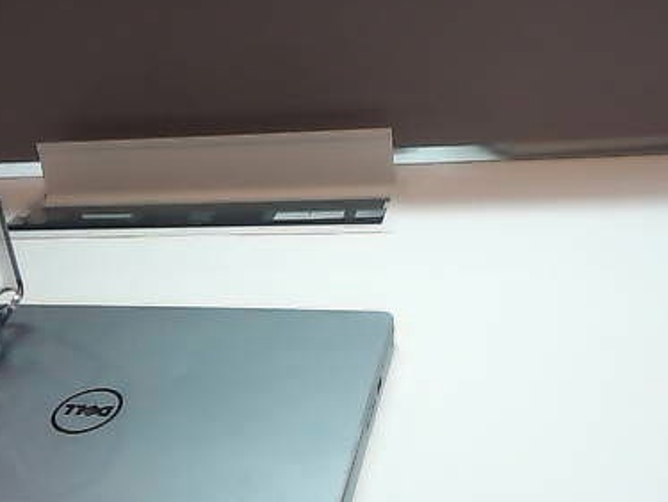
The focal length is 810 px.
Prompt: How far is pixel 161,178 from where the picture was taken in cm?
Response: 82.0 cm from the camera.

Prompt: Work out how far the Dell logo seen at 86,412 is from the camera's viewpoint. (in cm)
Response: It's 46.8 cm away.

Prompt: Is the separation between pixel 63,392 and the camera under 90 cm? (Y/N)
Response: Y

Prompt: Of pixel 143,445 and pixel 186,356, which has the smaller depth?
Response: That would be pixel 143,445.

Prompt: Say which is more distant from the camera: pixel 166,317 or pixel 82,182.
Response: That would be pixel 82,182.

